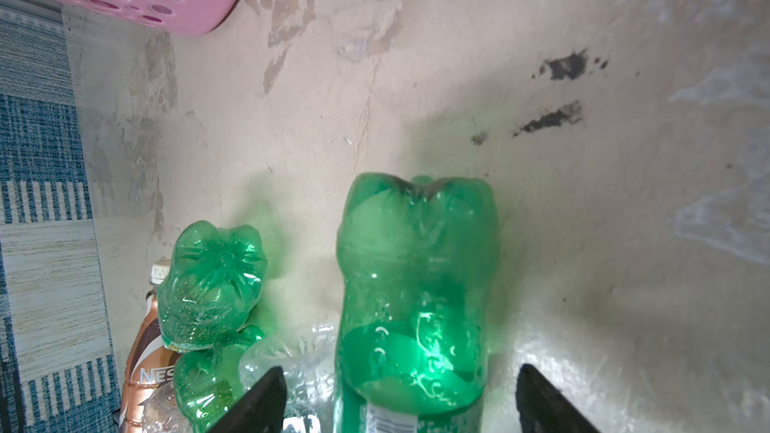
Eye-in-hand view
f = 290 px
### If the green bottle at (210, 287) must end up exactly halfway across the photo, which way does it travel, right or left?
(A) right
(B) left
(A) right

### If this image were split down the middle into two tiles, which tile would lack the green bottle at (210, 287), left or right?
(A) right
(B) left
(A) right

